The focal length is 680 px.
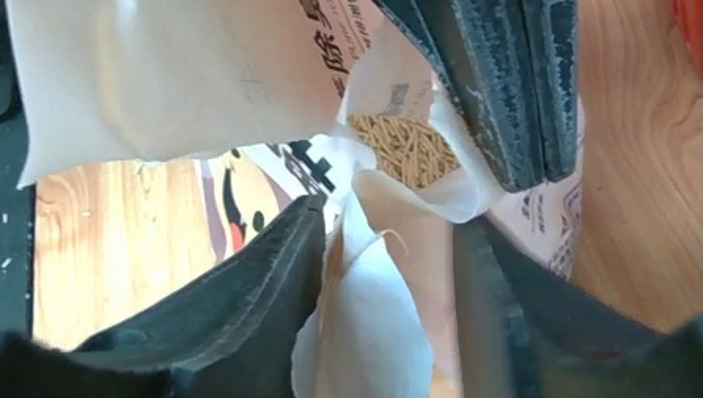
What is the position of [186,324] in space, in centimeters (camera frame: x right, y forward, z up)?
(-1.9, 8.3, -1.5)

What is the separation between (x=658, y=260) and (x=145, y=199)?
0.273m

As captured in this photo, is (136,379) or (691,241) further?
(691,241)

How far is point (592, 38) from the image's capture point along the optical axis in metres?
0.320

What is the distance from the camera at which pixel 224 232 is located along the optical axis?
36.6 cm

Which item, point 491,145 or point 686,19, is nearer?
point 491,145

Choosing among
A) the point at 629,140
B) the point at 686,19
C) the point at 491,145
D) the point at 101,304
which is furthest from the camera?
the point at 101,304

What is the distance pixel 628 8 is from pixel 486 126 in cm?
25.2

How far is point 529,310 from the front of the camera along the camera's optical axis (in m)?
0.085

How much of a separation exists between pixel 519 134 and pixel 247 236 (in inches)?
10.59

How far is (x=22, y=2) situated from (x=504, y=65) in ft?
0.242

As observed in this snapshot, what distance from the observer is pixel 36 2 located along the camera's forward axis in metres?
0.104

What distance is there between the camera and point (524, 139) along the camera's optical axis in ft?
0.347

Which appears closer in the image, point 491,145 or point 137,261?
point 491,145

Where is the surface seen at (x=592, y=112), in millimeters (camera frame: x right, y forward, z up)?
(113, 308, 41)

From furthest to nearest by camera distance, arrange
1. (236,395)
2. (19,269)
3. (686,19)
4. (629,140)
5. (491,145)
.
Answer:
(19,269), (629,140), (686,19), (491,145), (236,395)

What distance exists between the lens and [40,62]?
10.6 cm

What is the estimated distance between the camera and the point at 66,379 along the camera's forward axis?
43mm

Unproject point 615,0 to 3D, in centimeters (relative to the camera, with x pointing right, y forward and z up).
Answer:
(13.2, 32.2, 9.9)

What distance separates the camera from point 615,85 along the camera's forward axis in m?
0.308

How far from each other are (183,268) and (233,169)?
0.193 ft

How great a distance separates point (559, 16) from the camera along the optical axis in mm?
94
